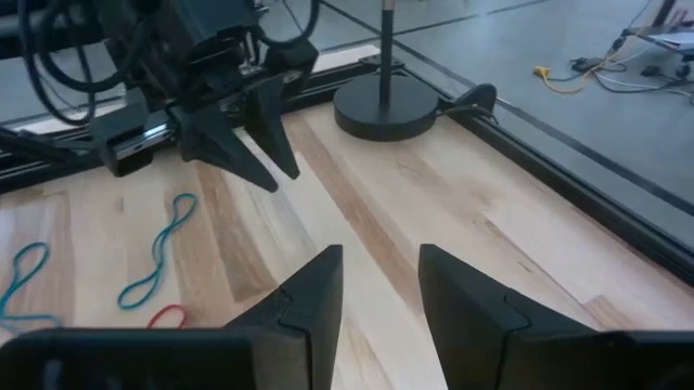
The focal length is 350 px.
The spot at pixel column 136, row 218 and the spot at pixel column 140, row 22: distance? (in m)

~0.224 m

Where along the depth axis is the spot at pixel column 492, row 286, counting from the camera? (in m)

~0.076 m

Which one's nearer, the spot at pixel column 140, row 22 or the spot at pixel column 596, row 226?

The spot at pixel column 140, row 22

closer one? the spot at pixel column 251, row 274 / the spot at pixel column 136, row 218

The spot at pixel column 251, row 274

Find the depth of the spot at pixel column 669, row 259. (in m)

~0.316 m

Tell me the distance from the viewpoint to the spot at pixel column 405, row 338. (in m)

~0.282 m

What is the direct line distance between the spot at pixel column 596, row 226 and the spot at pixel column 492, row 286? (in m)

~0.358 m

